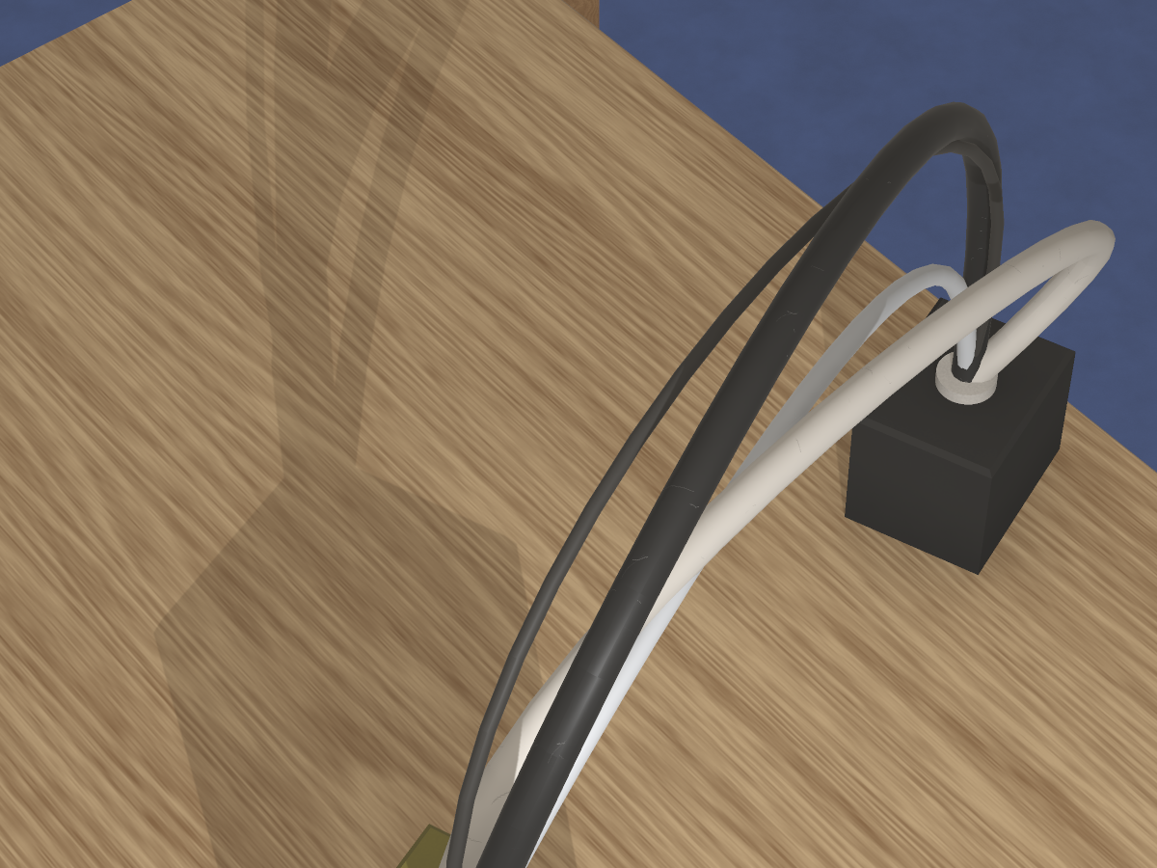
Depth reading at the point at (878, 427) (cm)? around 107.1 cm
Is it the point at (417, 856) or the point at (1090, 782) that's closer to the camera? the point at (417, 856)
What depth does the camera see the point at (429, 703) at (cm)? around 106.3 cm
